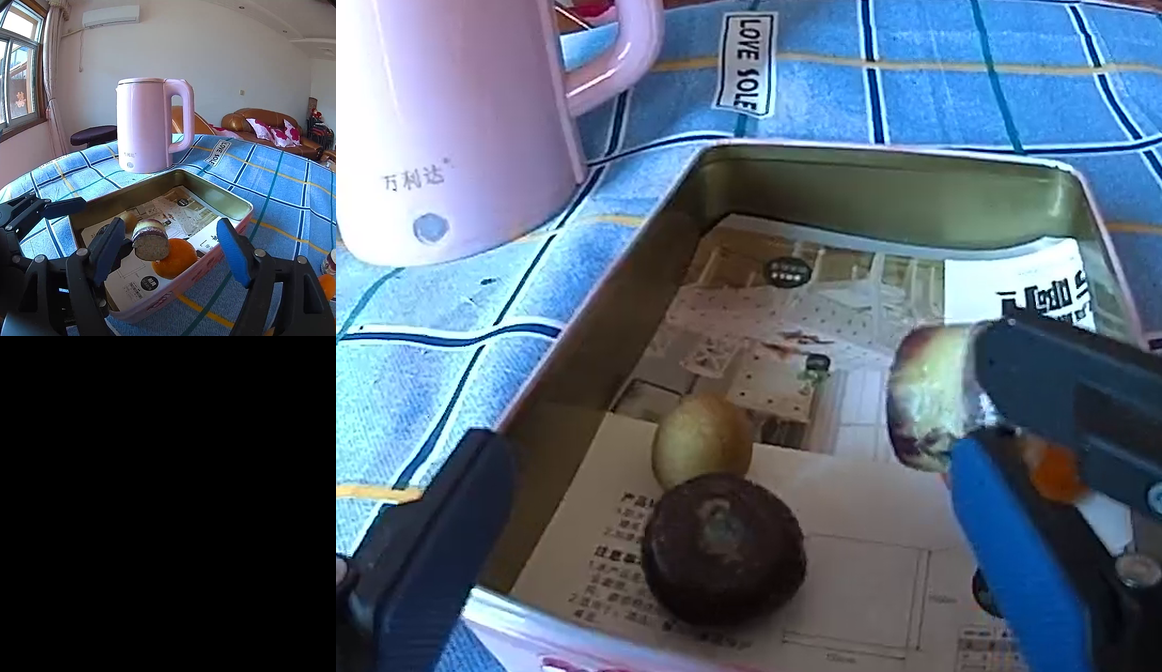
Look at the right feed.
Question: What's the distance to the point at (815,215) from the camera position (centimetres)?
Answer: 27 centimetres

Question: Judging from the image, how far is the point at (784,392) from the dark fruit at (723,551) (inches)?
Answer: 3 inches

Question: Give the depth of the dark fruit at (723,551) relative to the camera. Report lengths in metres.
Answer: 0.14 metres

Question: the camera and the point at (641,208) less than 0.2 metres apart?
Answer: No

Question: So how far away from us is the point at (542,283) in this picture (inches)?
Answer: 10 inches

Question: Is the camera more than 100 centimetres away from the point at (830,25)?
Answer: No

